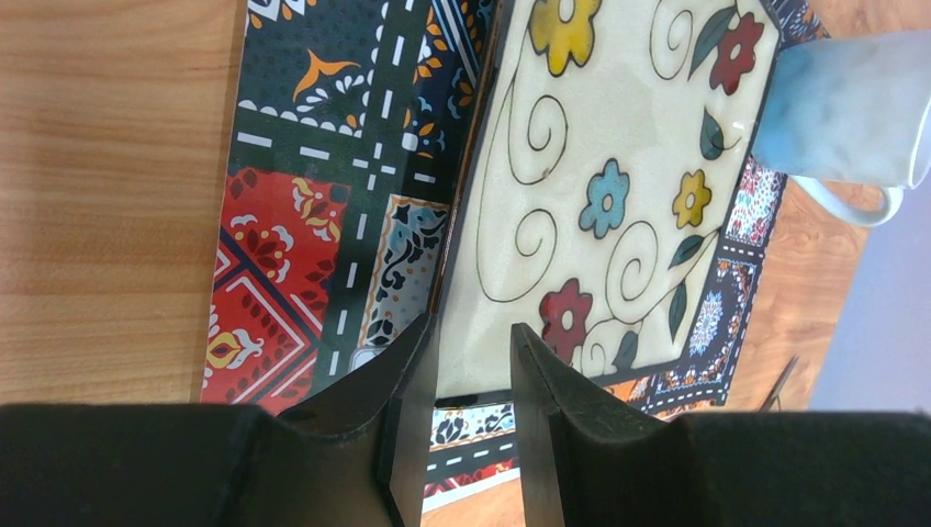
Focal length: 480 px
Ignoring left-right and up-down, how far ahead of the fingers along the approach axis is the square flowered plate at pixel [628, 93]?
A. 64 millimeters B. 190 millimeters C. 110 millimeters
C
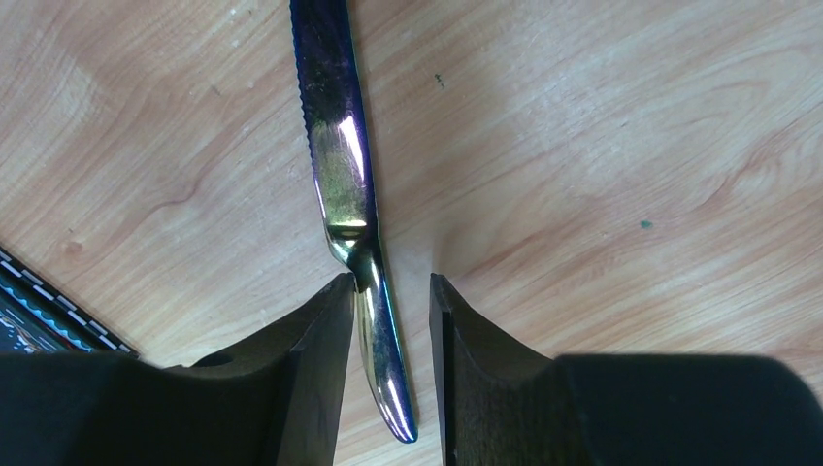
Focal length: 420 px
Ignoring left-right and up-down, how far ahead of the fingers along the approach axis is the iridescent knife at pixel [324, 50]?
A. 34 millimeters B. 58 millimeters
A
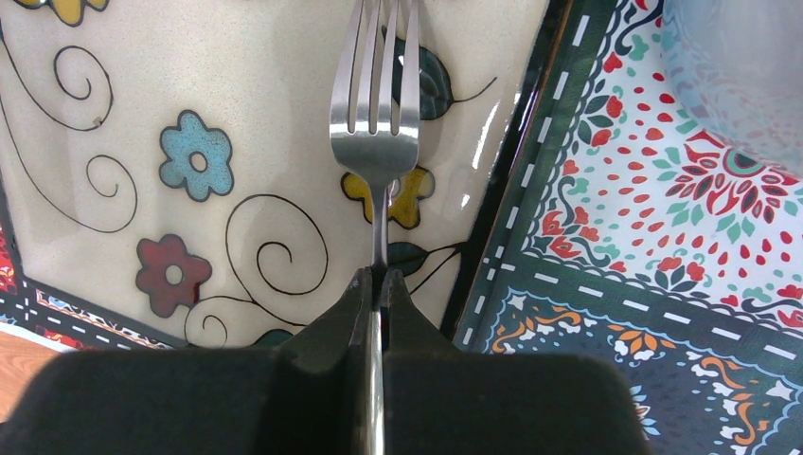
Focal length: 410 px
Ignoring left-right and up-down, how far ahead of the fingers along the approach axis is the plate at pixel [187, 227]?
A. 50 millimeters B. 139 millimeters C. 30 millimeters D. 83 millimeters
C
